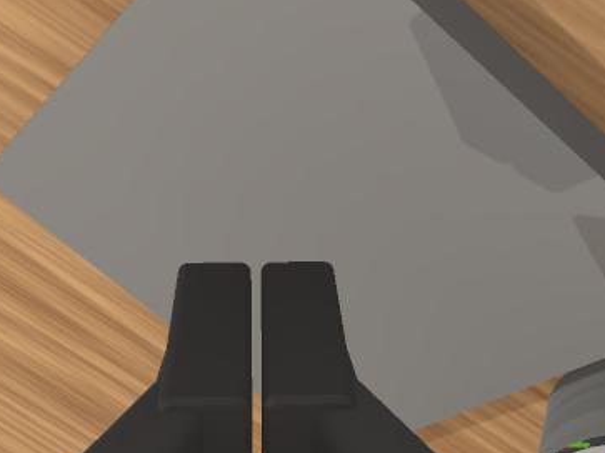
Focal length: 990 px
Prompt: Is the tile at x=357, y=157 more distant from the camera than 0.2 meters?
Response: No.

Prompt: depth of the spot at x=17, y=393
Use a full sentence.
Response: The spot at x=17, y=393 is at a depth of 0.220 meters.

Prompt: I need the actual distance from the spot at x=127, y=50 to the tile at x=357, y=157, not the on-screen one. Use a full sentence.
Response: distance from the spot at x=127, y=50 to the tile at x=357, y=157 is roughly 0.033 meters

